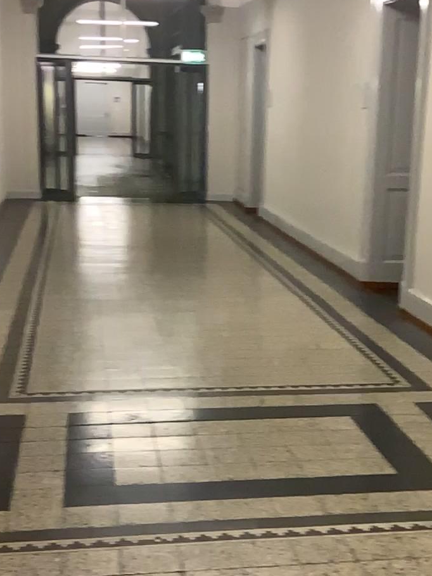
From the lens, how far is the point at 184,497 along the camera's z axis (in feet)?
13.0

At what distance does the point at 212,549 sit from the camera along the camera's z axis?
3495 millimetres

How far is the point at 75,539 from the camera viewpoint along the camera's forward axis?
11.7 ft

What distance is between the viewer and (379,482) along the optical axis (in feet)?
13.5

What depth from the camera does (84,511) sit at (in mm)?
3802
